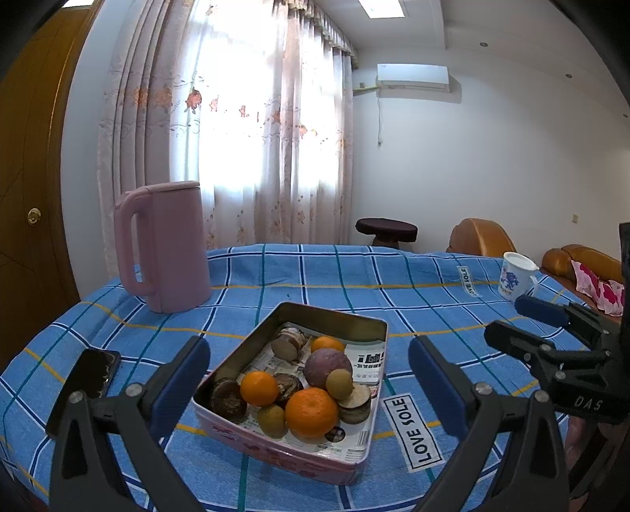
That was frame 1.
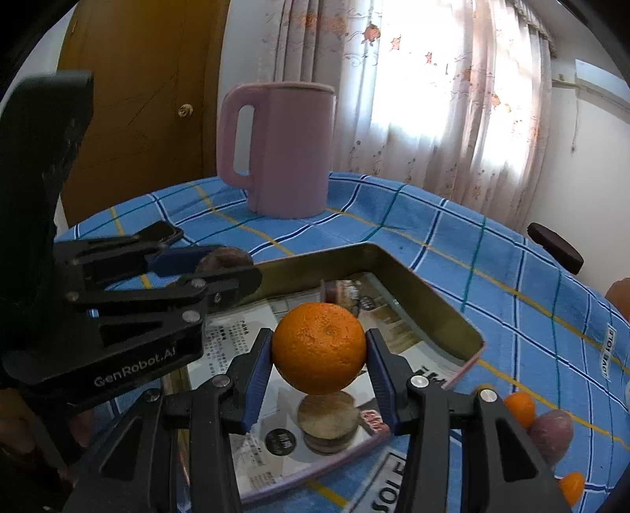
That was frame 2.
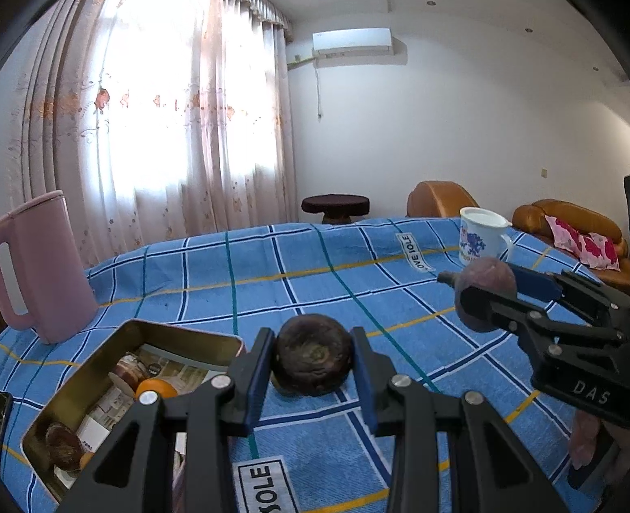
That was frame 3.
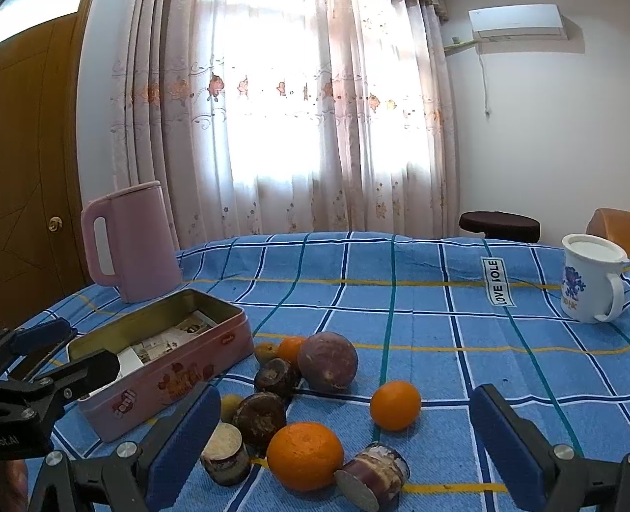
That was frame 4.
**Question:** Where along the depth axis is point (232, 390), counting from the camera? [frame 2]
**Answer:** 0.072 m

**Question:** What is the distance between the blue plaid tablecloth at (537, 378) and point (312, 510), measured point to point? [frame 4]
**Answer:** 0.216 m

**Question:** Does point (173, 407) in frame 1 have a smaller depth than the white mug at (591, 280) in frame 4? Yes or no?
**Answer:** Yes

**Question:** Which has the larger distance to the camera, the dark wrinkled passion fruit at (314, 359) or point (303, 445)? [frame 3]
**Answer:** Point (303, 445)

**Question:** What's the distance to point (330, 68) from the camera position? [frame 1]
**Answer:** 1.699 m

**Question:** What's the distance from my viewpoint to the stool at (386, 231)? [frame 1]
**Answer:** 2.070 m

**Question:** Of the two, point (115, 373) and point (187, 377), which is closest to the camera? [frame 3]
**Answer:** Point (115, 373)

